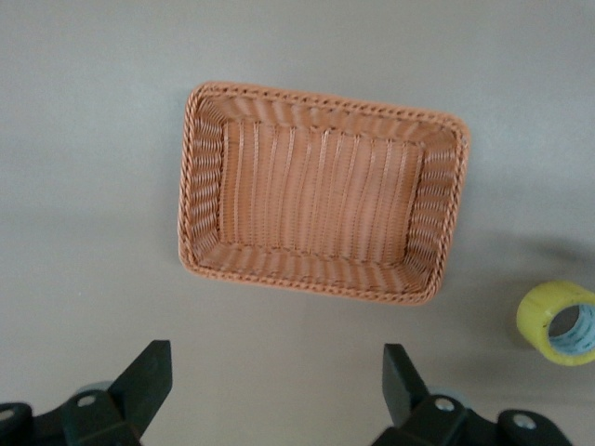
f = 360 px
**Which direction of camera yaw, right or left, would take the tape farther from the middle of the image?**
left

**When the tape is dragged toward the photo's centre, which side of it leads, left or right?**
left

